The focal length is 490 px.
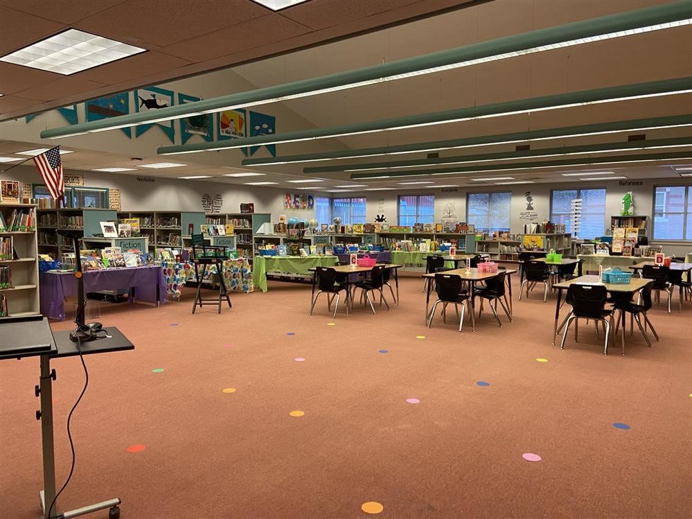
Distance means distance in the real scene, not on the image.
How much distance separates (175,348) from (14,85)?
3.35m

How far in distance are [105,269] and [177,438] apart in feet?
18.9

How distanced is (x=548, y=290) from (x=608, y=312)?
17.7ft

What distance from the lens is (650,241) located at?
57.0 feet

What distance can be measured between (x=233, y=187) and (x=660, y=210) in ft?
51.0

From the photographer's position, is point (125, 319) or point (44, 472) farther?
point (125, 319)

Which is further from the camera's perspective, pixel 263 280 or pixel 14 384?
pixel 263 280

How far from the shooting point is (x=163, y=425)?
3814 mm

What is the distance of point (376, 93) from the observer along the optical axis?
12891 mm

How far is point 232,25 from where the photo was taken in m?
3.50

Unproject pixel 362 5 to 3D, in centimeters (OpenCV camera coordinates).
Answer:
(11, -163, 315)

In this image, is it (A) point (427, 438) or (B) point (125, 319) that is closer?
(A) point (427, 438)

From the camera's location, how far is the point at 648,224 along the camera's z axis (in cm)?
1714

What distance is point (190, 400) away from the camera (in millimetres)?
4336

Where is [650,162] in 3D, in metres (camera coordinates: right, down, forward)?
(7.73, -2.46, 12.44)

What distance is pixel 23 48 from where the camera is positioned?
3.96 m

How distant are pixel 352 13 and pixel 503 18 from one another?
22.6ft

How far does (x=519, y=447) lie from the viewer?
11.4ft

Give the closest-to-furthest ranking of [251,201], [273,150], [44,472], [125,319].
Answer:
[44,472]
[125,319]
[273,150]
[251,201]

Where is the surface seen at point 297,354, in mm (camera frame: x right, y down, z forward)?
(-580, 1135, 5863)

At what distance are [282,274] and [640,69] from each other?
9.33 meters

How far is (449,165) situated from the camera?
15.2m

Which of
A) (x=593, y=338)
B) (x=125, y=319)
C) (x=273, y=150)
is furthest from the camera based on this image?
(x=273, y=150)
